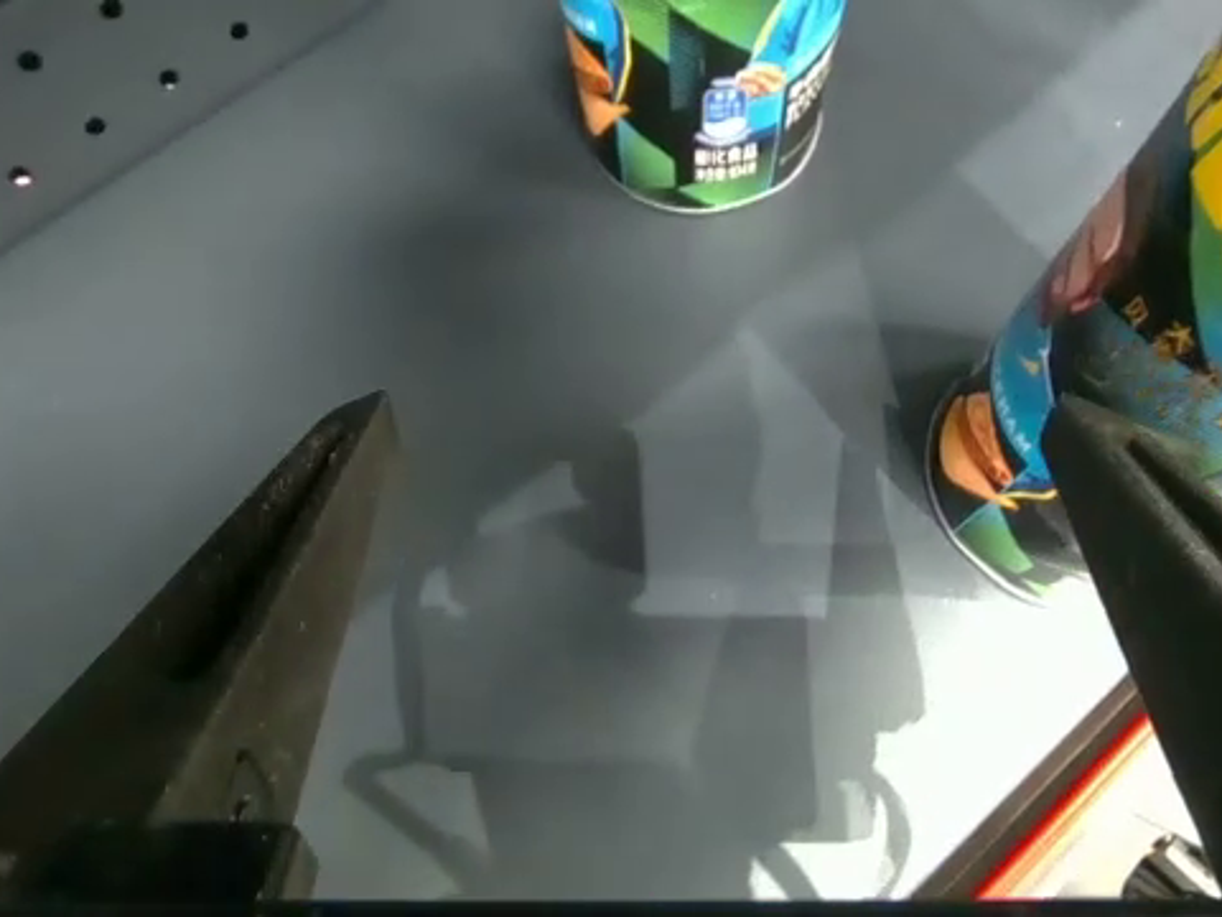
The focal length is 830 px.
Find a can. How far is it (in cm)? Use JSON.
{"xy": [701, 72], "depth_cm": 17.8}
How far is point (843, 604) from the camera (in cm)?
18.6
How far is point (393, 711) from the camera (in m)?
0.184
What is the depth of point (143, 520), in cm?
20.2
